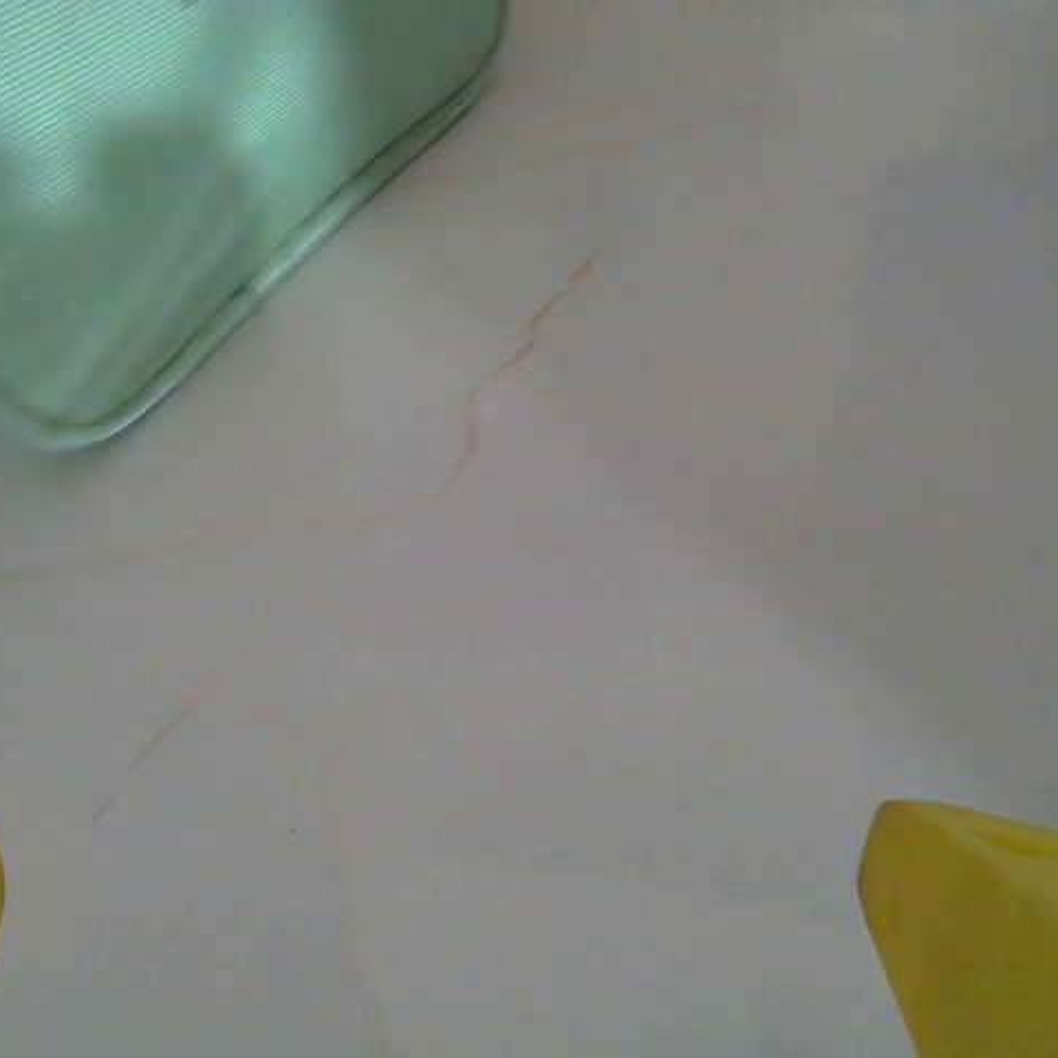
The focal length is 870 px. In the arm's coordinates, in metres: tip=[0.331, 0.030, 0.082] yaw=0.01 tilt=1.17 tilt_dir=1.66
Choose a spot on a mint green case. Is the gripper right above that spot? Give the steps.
Mint green case: pixel (36, 199)
Spot straight below the gripper: (500, 998)
Error right in the picture ≈ -0.090 m
Error up in the picture ≈ 0.157 m
Picture right, in the arm's axes = (cos(yaw), sin(yaw)) = (cos(0.01), sin(0.01)) = (1.000, 0.010)
Picture up, in the arm's axes = (-sin(yaw), cos(yaw)) = (-0.010, 1.000)
Move = error right * picture right + error up * picture up = -0.090 * (1.000, 0.010) + 0.157 * (-0.010, 1.000) = (-0.092, 0.156) m
New position = tip + move = (0.331, 0.030) + (-0.092, 0.156) = (0.239, 0.186) m
Distance to move = sqrt((-0.092)^2 + 0.156^2) = 0.181 m
Lined up (within 0.02 m)? 0.181 >= 0.02, so no
